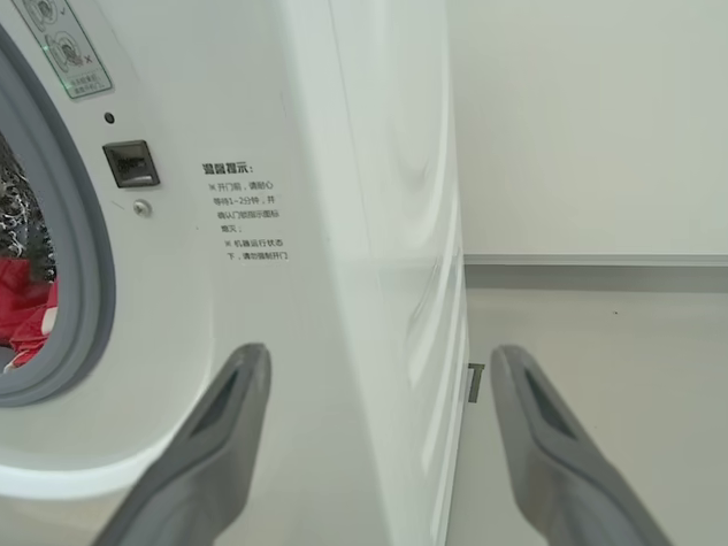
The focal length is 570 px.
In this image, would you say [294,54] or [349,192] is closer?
[294,54]

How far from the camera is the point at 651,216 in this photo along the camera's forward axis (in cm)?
84.3

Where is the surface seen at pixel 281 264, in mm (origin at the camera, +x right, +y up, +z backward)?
(-38, 4, -253)

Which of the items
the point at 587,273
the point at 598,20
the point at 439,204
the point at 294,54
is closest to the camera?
the point at 294,54

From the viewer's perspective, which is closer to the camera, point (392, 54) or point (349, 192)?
point (349, 192)

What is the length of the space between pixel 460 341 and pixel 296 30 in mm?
577

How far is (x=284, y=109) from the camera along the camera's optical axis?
22.0 cm

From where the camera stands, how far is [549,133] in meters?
0.82

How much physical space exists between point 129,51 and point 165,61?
0.01m

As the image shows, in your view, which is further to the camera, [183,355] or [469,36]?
[469,36]

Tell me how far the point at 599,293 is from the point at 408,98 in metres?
0.67

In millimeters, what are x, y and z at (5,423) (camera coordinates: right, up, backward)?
(-267, -109, -397)

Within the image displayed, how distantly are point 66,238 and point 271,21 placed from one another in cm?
16.2

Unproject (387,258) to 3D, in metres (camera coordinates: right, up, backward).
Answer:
(0.012, 0.010, -0.338)

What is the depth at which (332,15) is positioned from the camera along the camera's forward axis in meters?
0.25

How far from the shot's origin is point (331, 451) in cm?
31.0

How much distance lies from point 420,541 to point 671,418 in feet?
1.41

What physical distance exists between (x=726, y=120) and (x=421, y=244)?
554 mm

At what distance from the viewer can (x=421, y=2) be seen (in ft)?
1.57

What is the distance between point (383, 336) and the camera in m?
0.32

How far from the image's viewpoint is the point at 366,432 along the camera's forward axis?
299 millimetres

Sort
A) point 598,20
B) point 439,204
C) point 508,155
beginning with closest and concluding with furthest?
point 439,204
point 598,20
point 508,155

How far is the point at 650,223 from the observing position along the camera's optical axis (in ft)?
2.78
